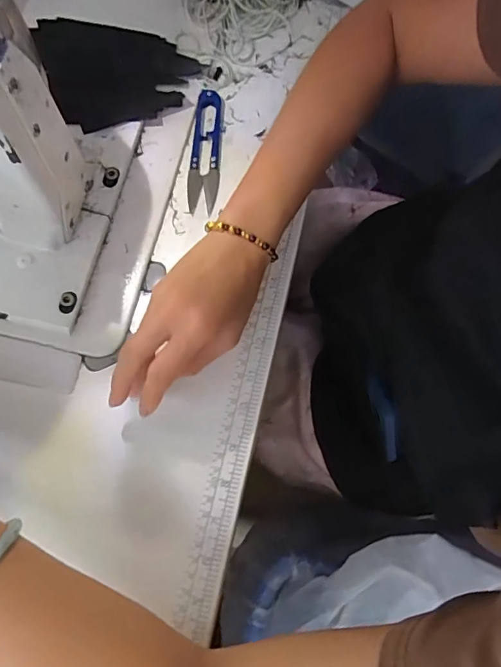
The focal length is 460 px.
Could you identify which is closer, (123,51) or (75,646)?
(75,646)

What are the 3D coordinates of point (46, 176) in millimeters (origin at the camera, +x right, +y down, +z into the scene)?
(-135, -104, 302)

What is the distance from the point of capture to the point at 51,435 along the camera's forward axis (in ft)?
1.137

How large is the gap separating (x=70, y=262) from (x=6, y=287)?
5.1 centimetres

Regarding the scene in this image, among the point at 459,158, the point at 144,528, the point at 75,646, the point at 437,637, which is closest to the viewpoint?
the point at 437,637

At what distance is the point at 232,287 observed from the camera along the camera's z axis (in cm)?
30.2

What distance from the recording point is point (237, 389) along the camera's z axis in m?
0.344

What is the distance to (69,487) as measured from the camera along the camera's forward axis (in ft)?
1.102

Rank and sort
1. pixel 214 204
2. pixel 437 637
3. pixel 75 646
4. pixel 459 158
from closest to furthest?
pixel 437 637
pixel 75 646
pixel 214 204
pixel 459 158

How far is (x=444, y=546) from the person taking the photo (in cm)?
42.5

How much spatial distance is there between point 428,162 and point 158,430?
2.362 ft

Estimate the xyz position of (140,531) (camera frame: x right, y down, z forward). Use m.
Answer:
(-0.077, 0.139, 0.318)

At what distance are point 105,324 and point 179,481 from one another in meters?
0.133

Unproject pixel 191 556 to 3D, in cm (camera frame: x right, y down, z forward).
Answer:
(-4.1, 15.3, 31.2)

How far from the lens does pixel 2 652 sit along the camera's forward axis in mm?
222

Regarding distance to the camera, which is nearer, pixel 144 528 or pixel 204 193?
pixel 144 528

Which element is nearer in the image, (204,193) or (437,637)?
(437,637)

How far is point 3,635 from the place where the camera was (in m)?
0.226

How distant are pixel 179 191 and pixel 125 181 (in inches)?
1.79

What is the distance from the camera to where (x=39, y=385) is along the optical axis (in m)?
0.351

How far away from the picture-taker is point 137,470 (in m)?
0.334

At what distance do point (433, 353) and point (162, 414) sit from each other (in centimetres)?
19.5

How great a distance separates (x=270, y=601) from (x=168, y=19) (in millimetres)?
573
